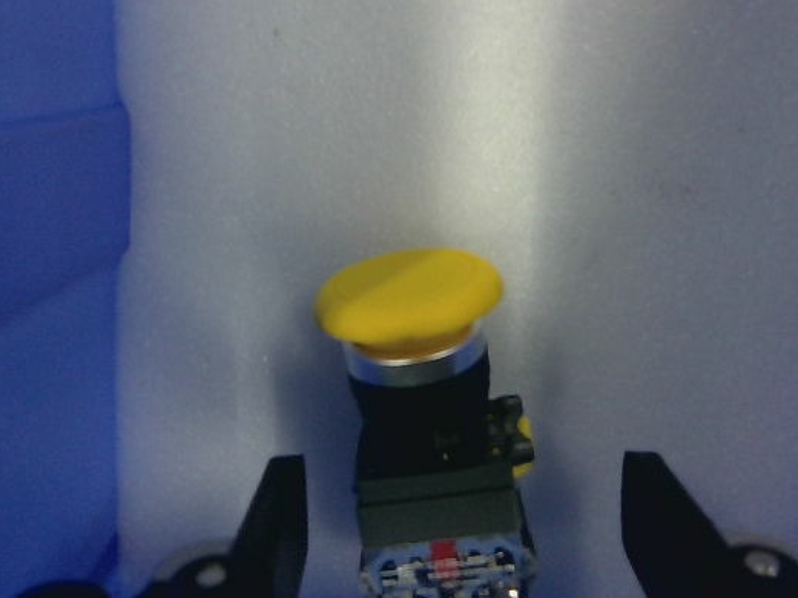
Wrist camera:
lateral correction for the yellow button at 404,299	Left.
